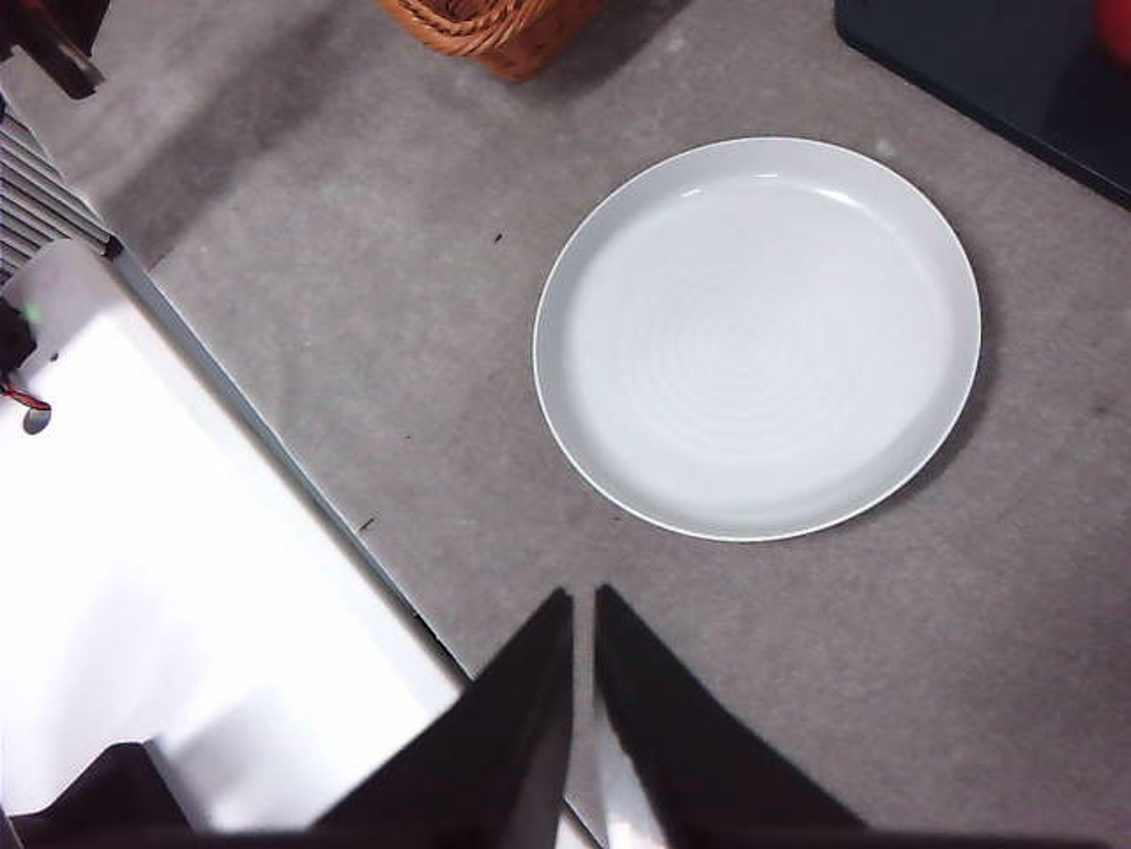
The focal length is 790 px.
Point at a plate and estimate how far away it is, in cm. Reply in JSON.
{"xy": [601, 248], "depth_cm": 37.9}
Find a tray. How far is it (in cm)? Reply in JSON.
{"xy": [1008, 73], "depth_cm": 35.6}
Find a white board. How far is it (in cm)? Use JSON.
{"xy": [197, 586], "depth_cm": 38.9}
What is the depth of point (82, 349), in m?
0.458
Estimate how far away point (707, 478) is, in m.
0.336
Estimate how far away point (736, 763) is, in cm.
7.5
